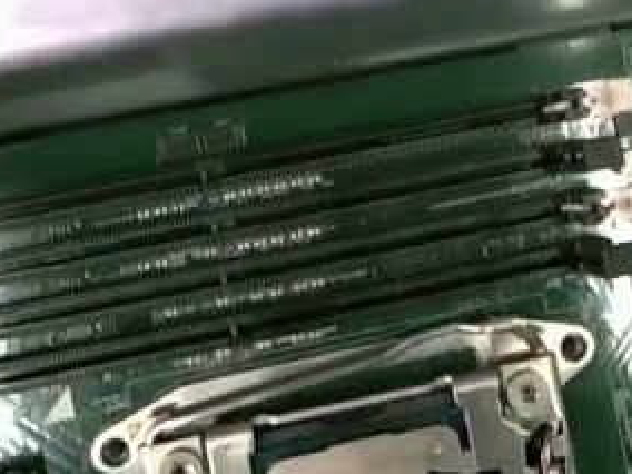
[INFO] point (201,143) camera depth: 17.7 cm.
[INFO] distance from point (41,472) to point (541,212): 11.1 cm.
[INFO] point-to-point distance point (468,290)–point (161,161): 6.7 cm.
[INFO] point (359,257) observed depth: 17.8 cm.
[INFO] camera depth of point (541,212): 17.7 cm.
[INFO] camera depth of point (624,472): 18.5 cm.
[INFO] measured distance point (359,257) to point (201,143): 3.9 cm.
[INFO] lens-to-point (41,472) distance: 18.2 cm.
